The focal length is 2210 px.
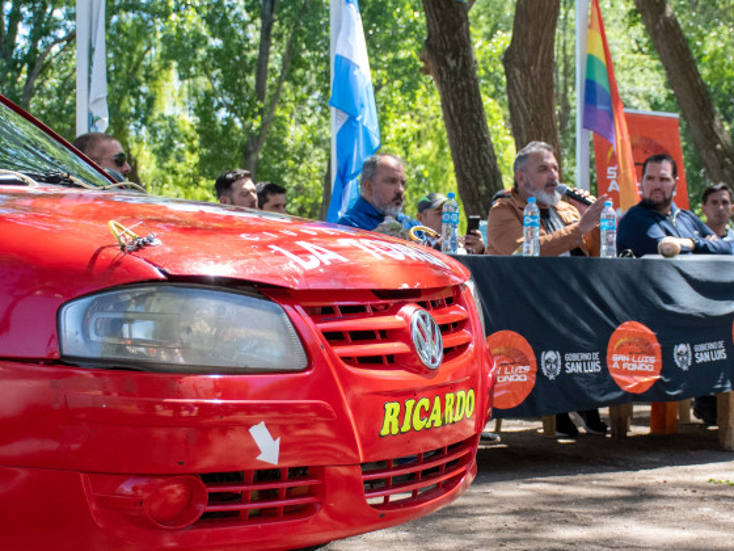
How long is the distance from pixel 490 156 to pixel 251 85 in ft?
166

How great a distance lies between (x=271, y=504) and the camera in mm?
5432

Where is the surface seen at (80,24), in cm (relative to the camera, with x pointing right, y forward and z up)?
(-289, 2238, 253)

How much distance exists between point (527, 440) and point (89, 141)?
3.59 m

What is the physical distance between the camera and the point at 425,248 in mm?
7259

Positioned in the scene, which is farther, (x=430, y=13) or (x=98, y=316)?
(x=430, y=13)

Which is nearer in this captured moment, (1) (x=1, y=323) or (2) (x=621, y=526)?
(1) (x=1, y=323)

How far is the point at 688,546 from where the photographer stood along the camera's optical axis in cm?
905

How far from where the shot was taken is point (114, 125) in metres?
63.7

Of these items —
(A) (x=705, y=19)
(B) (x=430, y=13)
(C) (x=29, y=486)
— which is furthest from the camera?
(A) (x=705, y=19)

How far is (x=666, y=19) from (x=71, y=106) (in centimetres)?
3497

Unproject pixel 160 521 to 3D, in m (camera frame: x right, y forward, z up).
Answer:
(-0.48, 5.15, -0.57)

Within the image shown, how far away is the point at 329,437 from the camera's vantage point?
548 cm

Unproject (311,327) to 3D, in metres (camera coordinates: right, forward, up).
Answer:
(-0.14, 5.49, -0.13)

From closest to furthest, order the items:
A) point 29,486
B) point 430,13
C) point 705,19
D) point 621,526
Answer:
point 29,486, point 621,526, point 430,13, point 705,19

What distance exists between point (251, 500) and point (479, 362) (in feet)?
5.21

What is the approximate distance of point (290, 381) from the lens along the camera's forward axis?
210 inches

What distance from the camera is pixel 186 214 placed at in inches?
250

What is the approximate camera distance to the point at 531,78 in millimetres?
23813

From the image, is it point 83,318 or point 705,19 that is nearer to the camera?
point 83,318

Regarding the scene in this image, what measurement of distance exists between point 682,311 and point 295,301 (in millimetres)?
7539

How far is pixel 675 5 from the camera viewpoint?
223 ft

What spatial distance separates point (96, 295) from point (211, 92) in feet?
215
